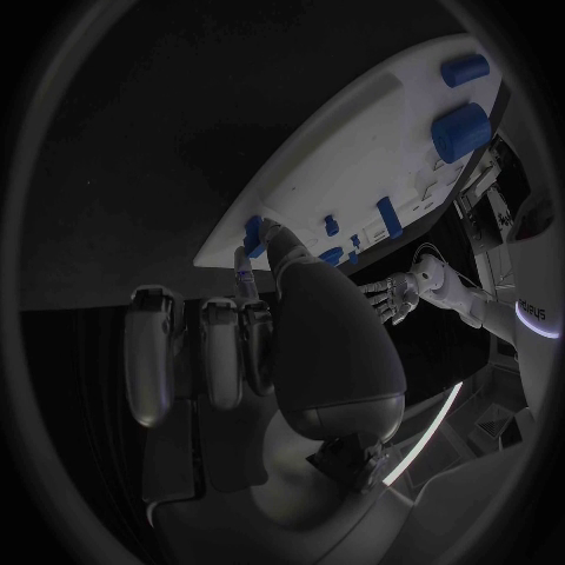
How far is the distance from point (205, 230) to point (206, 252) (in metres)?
0.023

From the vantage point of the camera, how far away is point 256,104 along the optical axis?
0.070m

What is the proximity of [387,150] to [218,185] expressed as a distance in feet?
0.474

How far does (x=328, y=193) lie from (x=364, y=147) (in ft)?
0.155

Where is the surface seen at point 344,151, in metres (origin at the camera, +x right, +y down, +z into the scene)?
(0.049, -0.076, 0.095)

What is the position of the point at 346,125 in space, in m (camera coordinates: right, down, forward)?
(0.044, -0.079, 0.076)

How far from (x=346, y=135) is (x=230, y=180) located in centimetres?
9.0

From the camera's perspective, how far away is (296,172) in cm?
10.3

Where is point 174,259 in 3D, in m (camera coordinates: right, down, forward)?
(-0.133, -0.022, 0.180)

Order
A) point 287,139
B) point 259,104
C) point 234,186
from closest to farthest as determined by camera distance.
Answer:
point 259,104 → point 287,139 → point 234,186

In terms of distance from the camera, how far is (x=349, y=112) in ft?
0.233

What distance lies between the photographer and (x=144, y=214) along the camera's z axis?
10.0 centimetres

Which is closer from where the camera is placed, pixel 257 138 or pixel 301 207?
pixel 257 138

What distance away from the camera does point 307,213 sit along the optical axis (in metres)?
0.155

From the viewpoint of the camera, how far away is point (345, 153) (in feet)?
0.320

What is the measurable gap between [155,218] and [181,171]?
0.049 metres

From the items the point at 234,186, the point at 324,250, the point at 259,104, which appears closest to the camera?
the point at 259,104

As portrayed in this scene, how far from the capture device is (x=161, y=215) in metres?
0.113

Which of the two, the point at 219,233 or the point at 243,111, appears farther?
the point at 219,233

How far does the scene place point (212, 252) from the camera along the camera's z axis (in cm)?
17.6

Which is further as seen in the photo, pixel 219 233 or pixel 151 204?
pixel 219 233

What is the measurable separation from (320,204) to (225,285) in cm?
23.6

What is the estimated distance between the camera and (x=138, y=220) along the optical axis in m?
0.102
